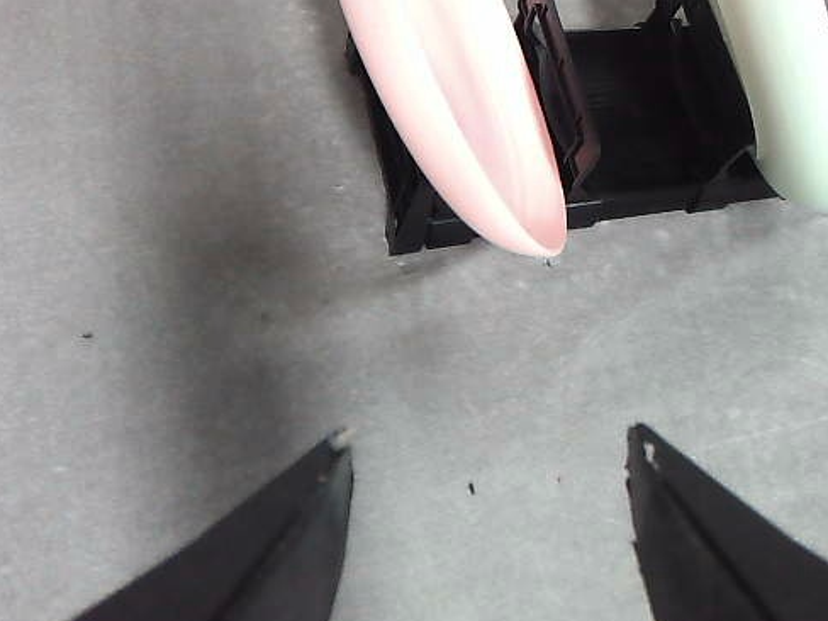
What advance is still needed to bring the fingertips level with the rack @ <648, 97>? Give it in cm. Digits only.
34.7
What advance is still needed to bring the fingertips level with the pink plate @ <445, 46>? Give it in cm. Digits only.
23.8
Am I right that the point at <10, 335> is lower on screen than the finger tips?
no
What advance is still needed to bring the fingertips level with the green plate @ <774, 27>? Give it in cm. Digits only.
20.7
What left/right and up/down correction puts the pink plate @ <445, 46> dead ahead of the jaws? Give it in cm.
2.1 to the left, 4.4 up
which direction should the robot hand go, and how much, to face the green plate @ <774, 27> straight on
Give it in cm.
10.8 to the right, 5.3 up
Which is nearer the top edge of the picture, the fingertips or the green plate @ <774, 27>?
the green plate @ <774, 27>
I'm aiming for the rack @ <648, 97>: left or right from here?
right
